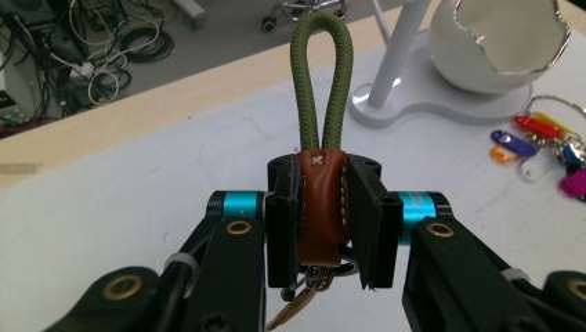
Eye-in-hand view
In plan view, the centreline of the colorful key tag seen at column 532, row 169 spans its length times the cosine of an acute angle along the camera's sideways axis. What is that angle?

30 deg.

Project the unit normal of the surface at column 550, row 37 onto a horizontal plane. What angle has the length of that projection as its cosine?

19 deg.

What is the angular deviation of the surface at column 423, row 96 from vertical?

88 deg.

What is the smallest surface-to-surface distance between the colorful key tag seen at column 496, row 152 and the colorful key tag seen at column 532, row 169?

0.9 cm.

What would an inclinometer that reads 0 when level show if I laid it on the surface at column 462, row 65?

78 deg.

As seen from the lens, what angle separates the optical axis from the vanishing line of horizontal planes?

59 deg.

